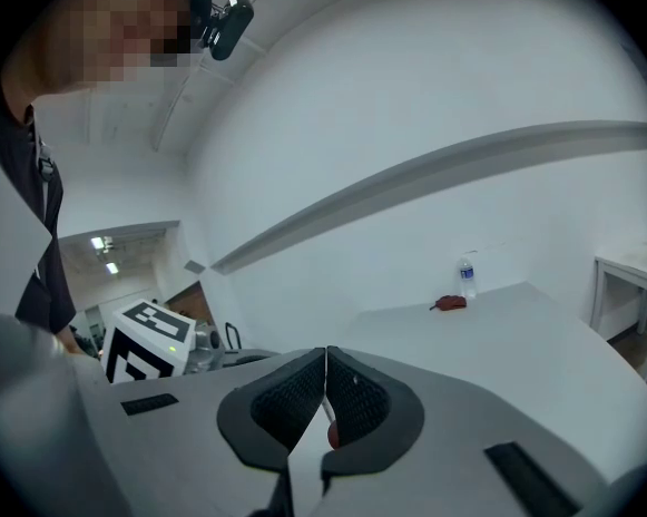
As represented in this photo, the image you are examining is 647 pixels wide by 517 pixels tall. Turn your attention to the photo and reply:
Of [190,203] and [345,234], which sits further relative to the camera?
[190,203]

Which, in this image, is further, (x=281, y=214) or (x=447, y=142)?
(x=281, y=214)

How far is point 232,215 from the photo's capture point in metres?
1.186

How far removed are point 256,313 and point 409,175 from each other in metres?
1.593

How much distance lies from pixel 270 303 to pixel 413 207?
1.242 meters

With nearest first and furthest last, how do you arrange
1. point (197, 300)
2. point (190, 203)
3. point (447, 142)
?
point (447, 142) → point (190, 203) → point (197, 300)

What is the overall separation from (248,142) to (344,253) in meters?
0.992

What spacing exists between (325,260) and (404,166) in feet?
2.098

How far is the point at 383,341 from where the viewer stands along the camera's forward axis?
602 mm

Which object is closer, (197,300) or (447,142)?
(447,142)

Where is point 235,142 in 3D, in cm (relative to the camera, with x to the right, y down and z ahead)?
(-65.2, -88.0, 103.8)

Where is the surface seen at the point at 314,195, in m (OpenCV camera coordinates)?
(-0.043, -0.313, 0.808)

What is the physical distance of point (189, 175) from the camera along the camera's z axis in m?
1.505

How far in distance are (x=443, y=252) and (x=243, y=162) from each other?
133.3 cm

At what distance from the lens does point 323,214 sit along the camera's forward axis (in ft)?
3.108

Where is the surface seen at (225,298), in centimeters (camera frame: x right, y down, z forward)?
(-105.1, 41.9, 161.9)

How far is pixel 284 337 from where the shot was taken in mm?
1360

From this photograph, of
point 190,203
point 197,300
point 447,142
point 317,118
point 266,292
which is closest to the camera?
point 447,142

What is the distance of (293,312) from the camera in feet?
4.053

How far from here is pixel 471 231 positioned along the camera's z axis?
604mm

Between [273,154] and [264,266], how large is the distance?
810 mm

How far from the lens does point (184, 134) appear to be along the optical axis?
1.259 metres

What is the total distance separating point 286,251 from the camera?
3.734 ft
